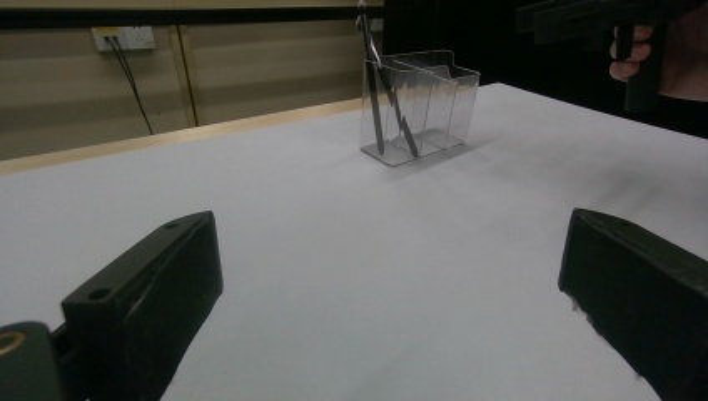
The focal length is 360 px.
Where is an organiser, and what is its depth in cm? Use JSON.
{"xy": [419, 96], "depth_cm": 35.7}
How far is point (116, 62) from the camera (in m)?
1.208
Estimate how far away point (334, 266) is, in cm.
25.2
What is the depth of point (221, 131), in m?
0.498
